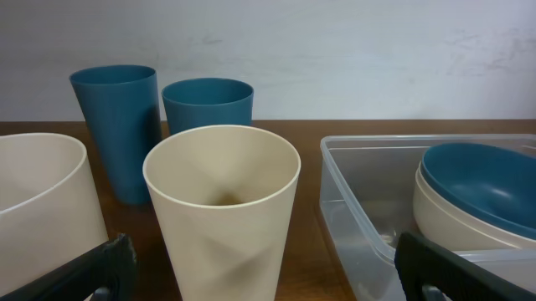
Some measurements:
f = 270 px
which direction does the container seen at (371,162) need to be dragged to reach the blue cup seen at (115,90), right or left?
left
Which sideways direction should the gripper take to stay clear of the blue bowl seen at (481,175)?
left
To get to the blue cup, does the container seen at (371,162) need to travel up or down in the frame?
up
